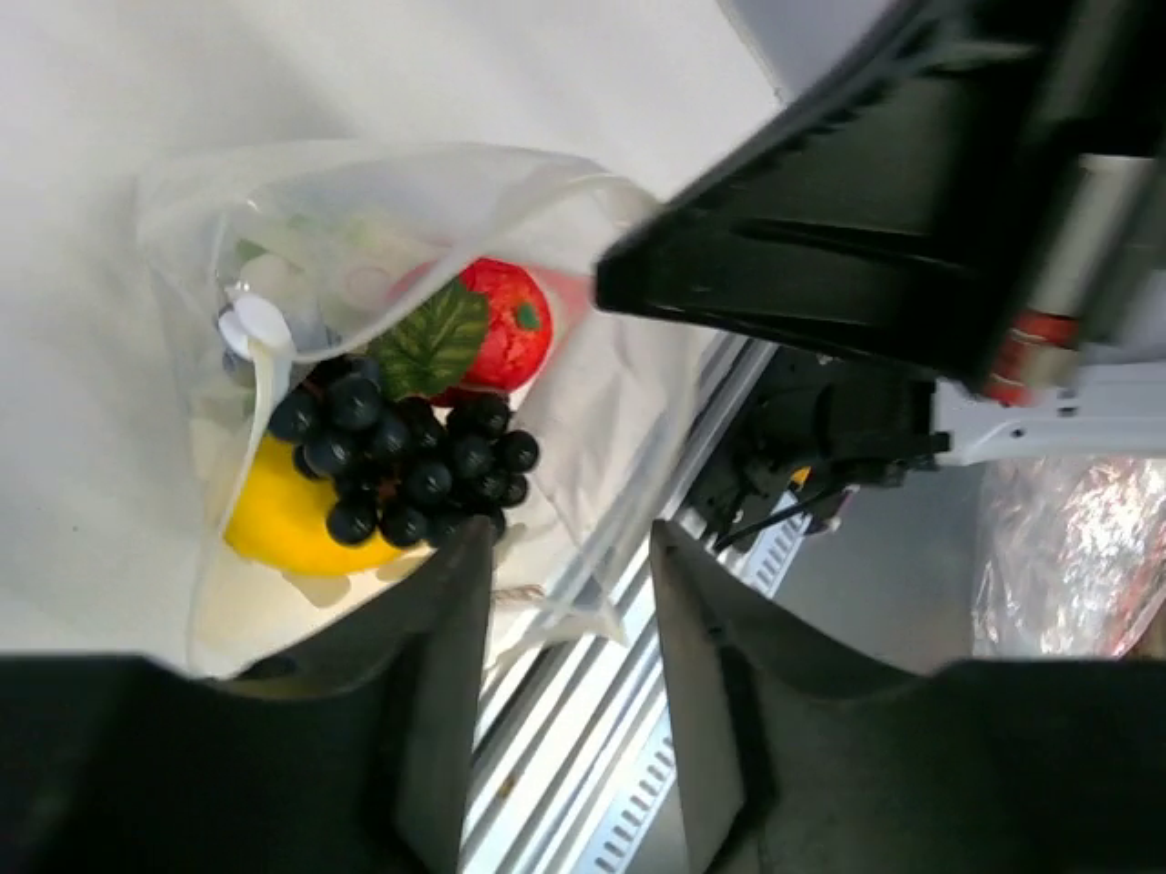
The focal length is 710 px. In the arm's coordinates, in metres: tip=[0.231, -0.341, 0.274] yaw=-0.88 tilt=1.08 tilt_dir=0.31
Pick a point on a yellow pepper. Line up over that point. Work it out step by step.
Yellow pepper: at (283, 519)
Spot straight below the gripper: (393, 523)
Gap right in the image ≈ -0.028 m
Gap up in the image ≈ 0.001 m
Image right, in the arm's axes = (cos(yaw), sin(yaw)) = (cos(-0.88), sin(-0.88)) = (0.637, -0.771)
Image up, in the arm's axes = (-sin(yaw), cos(yaw)) = (0.771, 0.637)
Move = gap right × image right + gap up × image up = -0.028 × (0.637, -0.771) + 0.001 × (0.771, 0.637) = (-0.017, 0.022) m
Goal = tip + move = (0.231, -0.341) + (-0.017, 0.022) = (0.214, -0.319) m
Length of the move = √((-0.017)² + 0.022²) = 0.028 m
Lined up to begin with (within 0.02 m)? 0.028 ≥ 0.02, so no
